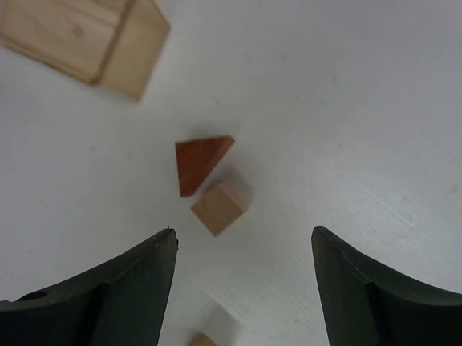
If the arm carries something sideways from the tan wooden cuboid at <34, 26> to the smaller tan block at <218, 208>, which direction does it move across the picture, left or right?
right
If the photo were mistakenly rotated 180 degrees and then flipped left-to-right, which side of centre would the tan wooden cuboid be on, right or left?
left
